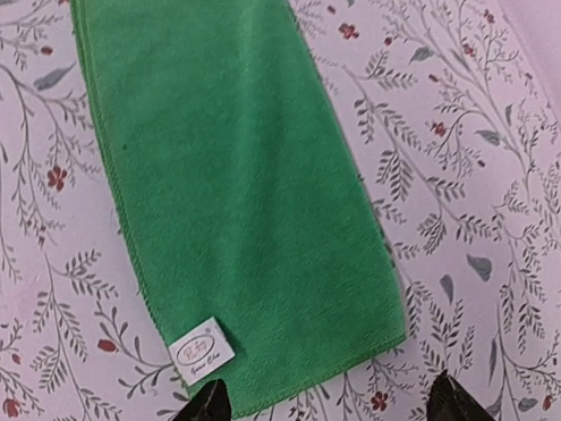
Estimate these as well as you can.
How far away from the fingertips is the green towel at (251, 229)? Tell me briefly.
Answer: It measures 14.3 cm.
Is the separation between the small white label and the tool tip below 20 cm?
Answer: Yes
